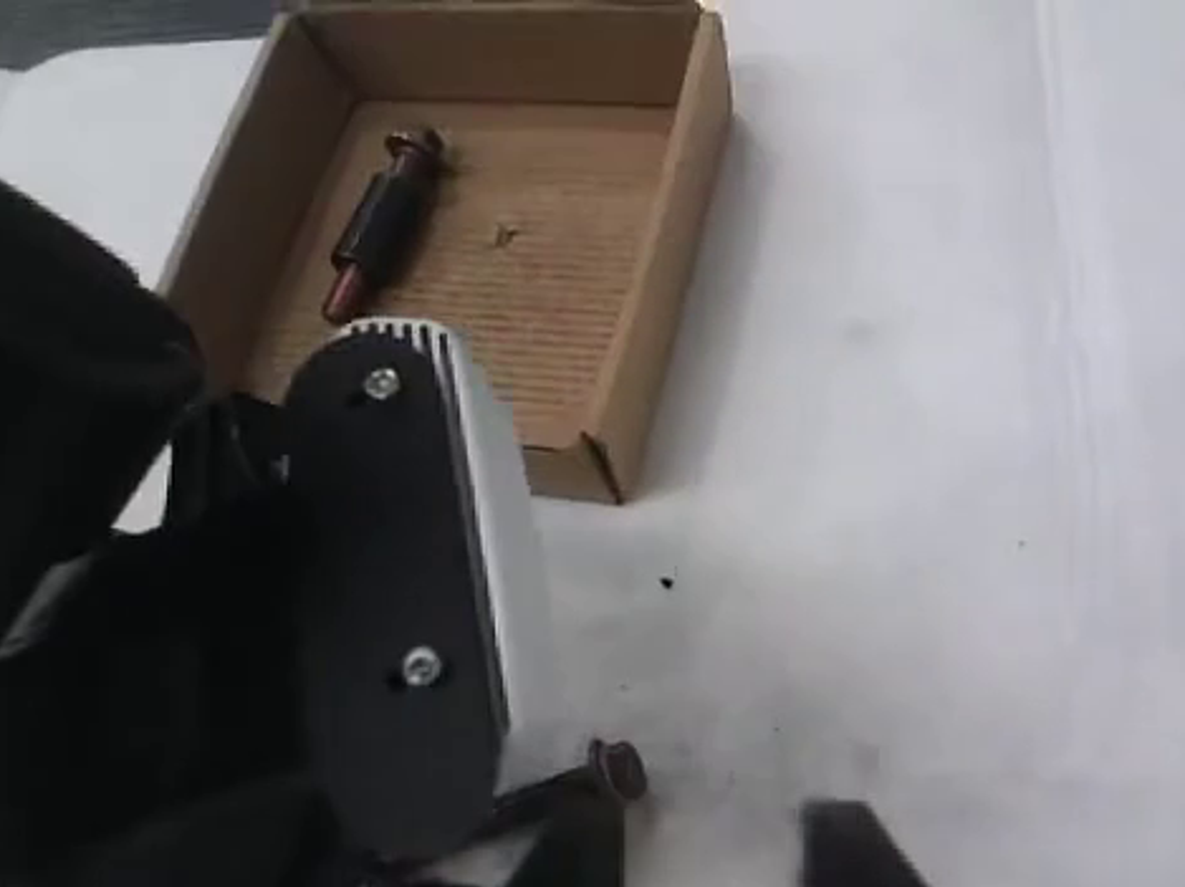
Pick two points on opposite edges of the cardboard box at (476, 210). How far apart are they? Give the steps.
True size ≈ 15.8 cm
Opposite edges: (223, 143), (690, 267)
Apparent size = sqrt((690 - 223)^2 + (267 - 143)^2) = 483 px
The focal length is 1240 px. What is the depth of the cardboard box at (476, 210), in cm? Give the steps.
Distance from the camera = focal length * true size / apparent size = 1240 * 15.8 / 483 = 40.6 cm
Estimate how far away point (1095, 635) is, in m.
0.322
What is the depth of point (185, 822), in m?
0.172
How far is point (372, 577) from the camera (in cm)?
16.4
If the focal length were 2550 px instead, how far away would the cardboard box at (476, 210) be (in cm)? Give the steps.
Distance from the camera = focal length * true size / apparent size = 2550 * 15.8 / 483 = 83.4 cm
